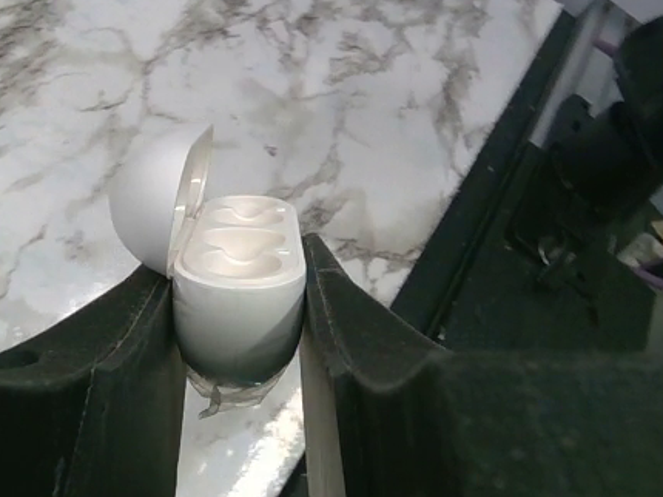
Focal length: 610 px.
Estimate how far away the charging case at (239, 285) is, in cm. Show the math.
Actual size: about 4.6 cm
Edge pixels: (162, 139), (283, 367)
Apparent size = sqrt((283 - 162)^2 + (367 - 139)^2) = 258 px
Depth = focal length * actual size / apparent size = 610 * 4.6 / 258 = 10.9 cm
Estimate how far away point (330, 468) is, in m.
0.067
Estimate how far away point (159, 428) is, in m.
0.100
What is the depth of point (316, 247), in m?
0.133
